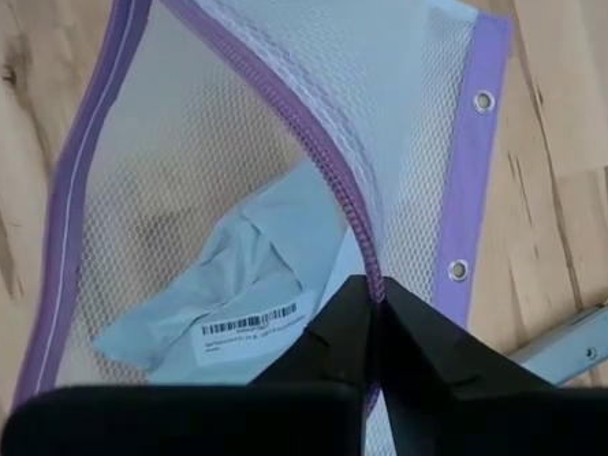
Please compute the straight-line distance between the surface at (528,407) and the surface at (384,153). No need to be exact. Don't use digits.
Nine inches
Please determine whether the surface at (528,407) is closer to the camera than the surface at (484,283).
Yep
Compute the depth of the surface at (534,90) in camera coordinates. No need to be exact. Don't use digits.
Eleven inches
